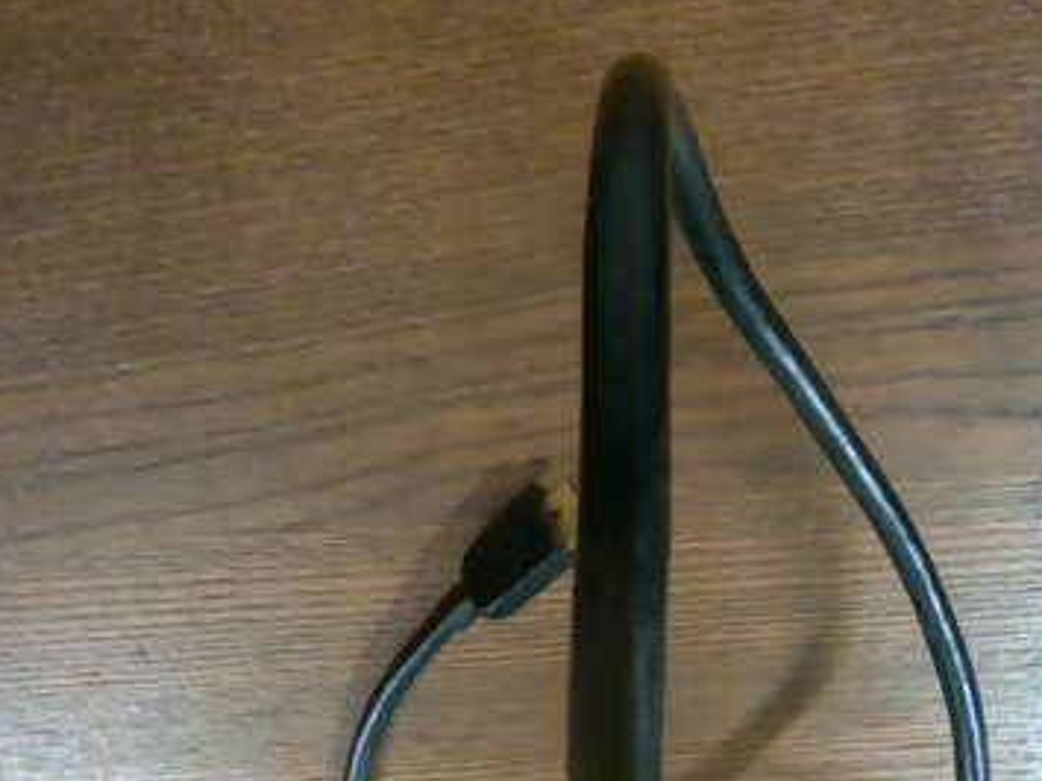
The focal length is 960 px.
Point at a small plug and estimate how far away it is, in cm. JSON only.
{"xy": [521, 553], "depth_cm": 17.8}
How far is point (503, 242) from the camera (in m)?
0.167
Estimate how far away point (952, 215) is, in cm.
16.5
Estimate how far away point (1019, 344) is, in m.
0.172
